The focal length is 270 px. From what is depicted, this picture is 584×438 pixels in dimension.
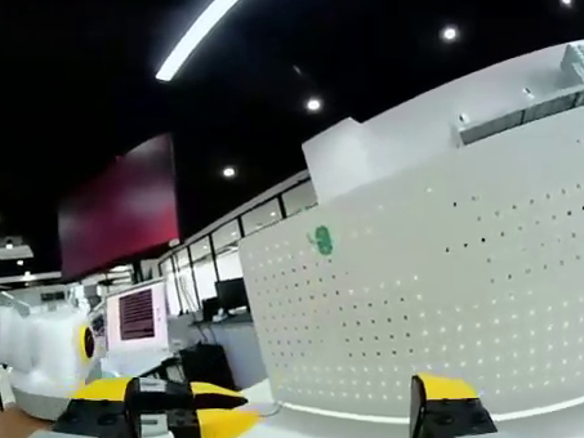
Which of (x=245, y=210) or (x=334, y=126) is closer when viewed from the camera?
(x=334, y=126)

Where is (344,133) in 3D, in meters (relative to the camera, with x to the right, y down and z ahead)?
(0.600, -0.978, 2.950)

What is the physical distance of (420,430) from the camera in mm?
62

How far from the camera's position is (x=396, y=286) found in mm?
348

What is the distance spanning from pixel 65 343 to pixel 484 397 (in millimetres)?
453

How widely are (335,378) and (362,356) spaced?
7.3 cm

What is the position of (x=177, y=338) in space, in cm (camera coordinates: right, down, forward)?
(-192.5, 197.2, 396.8)

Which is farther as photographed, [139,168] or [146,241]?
[139,168]

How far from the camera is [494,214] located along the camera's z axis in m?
0.264

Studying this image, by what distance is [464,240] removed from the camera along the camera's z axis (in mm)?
289

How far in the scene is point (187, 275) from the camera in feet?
18.165

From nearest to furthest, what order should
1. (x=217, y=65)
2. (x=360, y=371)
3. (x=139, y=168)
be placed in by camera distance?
1. (x=360, y=371)
2. (x=139, y=168)
3. (x=217, y=65)

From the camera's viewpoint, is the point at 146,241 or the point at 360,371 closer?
the point at 360,371

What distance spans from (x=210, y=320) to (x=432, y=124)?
316.2 cm

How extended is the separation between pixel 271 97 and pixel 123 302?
8.887 feet

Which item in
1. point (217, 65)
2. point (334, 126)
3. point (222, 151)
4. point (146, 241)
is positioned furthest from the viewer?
point (222, 151)

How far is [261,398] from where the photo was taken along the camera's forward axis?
0.534m

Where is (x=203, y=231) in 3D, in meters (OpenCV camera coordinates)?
(-1.837, 0.231, 5.442)

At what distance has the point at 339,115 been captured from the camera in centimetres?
310.0

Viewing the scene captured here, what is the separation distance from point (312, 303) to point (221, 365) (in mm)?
2283

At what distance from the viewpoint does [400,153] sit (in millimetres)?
2671

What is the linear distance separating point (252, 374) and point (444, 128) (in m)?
2.988

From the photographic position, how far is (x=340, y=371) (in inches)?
15.55
